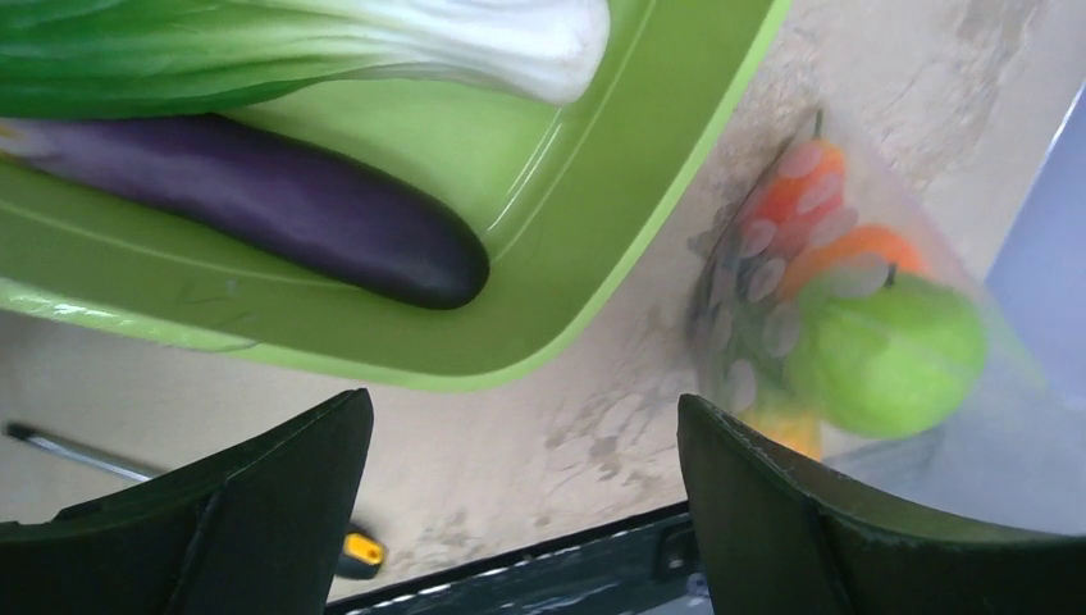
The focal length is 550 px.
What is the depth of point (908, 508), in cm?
7.5
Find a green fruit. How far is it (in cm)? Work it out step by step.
Location: (884, 361)
Endpoints: (869, 435), (903, 274)
Apparent span = √((903 − 869)² + (435 − 274)²) = 165 px
Actual span ≈ 7.1 cm
Distance = focal length × actual span ÷ apparent span = 550 × 7.1 ÷ 165 = 23.7 cm
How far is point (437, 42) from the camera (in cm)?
18.5
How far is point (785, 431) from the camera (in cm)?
28.1
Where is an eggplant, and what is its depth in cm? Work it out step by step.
Location: (314, 208)
Endpoints: (230, 235), (268, 132)
Apparent span = √((268 − 230)² + (235 − 132)²) = 110 px
Actual span ≈ 4.1 cm
Distance = focal length × actual span ÷ apparent span = 550 × 4.1 ÷ 110 = 20.5 cm
